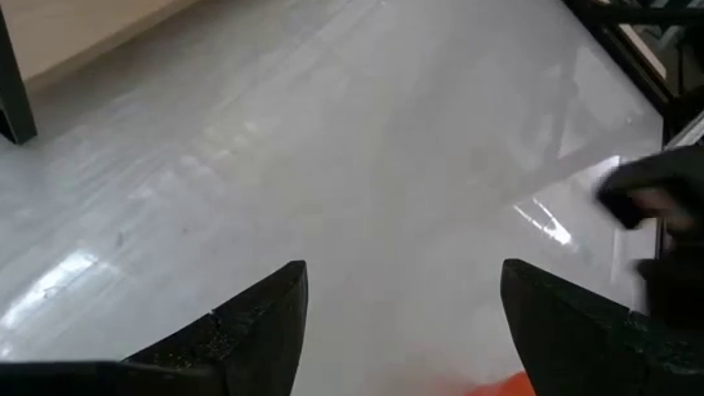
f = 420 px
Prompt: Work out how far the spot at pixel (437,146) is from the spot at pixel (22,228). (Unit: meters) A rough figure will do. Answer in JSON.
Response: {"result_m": 0.30}

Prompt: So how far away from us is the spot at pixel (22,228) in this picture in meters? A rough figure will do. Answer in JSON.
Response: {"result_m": 0.20}

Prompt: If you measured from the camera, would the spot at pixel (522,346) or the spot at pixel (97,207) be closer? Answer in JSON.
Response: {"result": "spot at pixel (522,346)"}

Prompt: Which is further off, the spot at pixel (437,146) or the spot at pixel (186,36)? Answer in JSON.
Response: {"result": "spot at pixel (437,146)"}

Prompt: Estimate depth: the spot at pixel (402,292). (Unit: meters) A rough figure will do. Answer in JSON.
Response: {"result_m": 0.30}

